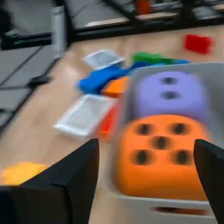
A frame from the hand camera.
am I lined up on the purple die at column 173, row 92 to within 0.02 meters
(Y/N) N
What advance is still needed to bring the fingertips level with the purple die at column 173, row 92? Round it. 0.12 meters
